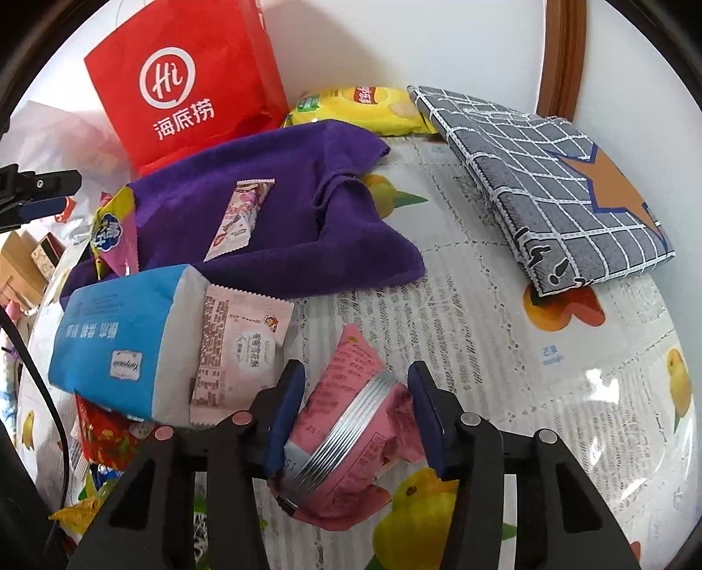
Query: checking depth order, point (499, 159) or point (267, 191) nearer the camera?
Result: point (499, 159)
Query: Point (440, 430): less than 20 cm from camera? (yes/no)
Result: yes
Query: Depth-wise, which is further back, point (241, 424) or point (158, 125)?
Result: point (158, 125)
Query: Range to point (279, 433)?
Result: 7.7 cm
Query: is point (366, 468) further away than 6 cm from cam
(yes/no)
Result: yes
